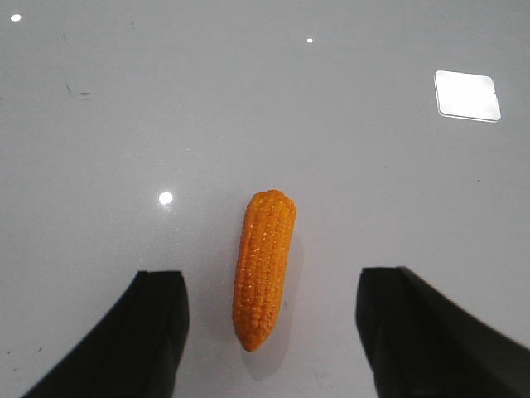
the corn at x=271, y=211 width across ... 40 millimeters.
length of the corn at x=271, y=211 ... 136 millimeters.
